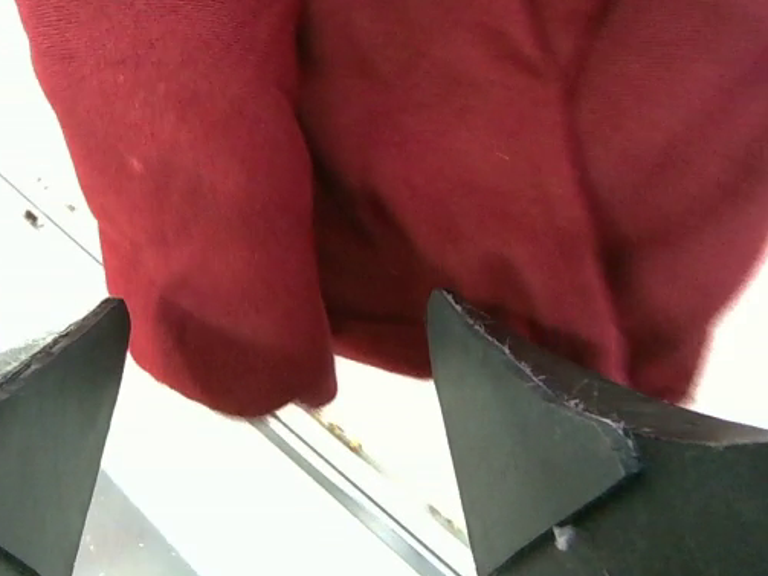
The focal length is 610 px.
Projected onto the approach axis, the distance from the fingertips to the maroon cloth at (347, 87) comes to 42 mm.
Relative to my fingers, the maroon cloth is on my right.
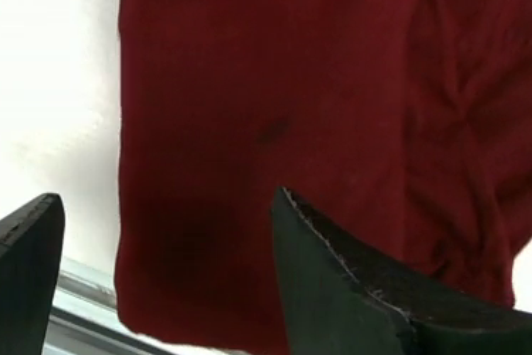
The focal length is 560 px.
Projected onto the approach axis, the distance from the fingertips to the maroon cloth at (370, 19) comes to 75 mm.
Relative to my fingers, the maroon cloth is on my right.
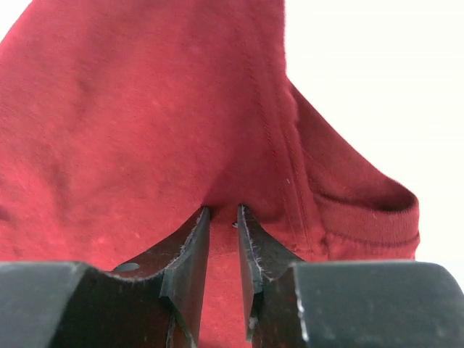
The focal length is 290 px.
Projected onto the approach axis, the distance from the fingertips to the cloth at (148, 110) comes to 29 mm.
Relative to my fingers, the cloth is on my left.
